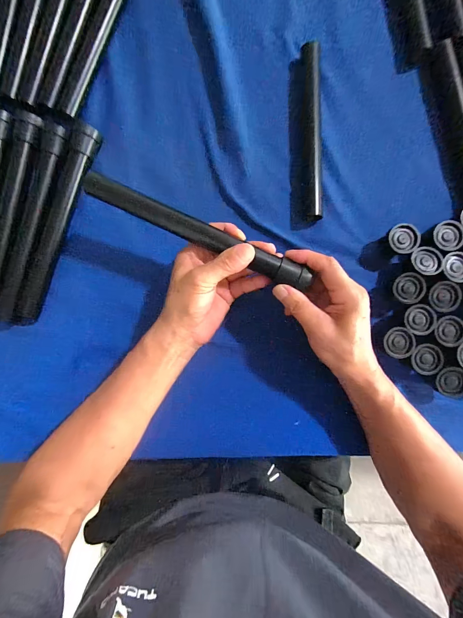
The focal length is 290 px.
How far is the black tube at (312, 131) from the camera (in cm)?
36.3
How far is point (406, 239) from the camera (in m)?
0.334
